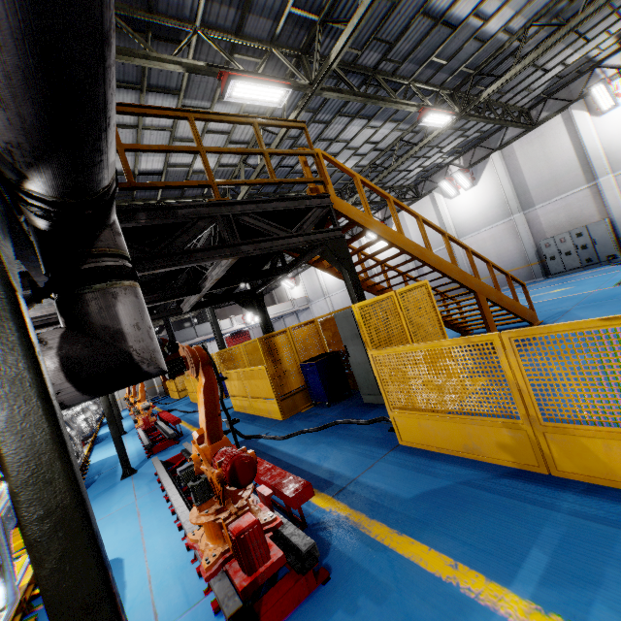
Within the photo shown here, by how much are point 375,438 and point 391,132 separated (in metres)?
13.9

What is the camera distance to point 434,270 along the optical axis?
275 inches

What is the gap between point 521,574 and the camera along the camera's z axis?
2.25 m

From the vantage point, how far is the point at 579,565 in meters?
2.19

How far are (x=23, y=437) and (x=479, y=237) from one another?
23.4 meters

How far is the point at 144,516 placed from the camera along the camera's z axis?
5.30 meters

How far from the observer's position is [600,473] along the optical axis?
2.78 meters

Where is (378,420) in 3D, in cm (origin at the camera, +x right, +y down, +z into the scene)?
(129, 207, 584)

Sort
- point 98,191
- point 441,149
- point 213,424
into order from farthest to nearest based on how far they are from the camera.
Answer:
point 441,149, point 213,424, point 98,191

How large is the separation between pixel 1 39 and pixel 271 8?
28.5ft

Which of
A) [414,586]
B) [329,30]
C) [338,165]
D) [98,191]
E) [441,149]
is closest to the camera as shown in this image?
[98,191]

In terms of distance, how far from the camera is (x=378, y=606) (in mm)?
2381

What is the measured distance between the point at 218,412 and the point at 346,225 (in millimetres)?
4184

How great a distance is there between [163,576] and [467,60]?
15908 mm

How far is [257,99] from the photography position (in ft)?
24.6

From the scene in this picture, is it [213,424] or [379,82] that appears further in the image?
[379,82]

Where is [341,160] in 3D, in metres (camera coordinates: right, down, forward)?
(1.51, -7.42, 15.38)

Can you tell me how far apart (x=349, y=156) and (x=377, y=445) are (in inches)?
557

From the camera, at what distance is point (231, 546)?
9.11 ft

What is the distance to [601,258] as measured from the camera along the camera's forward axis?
1552 centimetres

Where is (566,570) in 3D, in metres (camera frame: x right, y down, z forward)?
(1.80, 1.83, 2.18)

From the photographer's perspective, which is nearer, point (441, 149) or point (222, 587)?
point (222, 587)

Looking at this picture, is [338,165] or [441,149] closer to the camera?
[338,165]
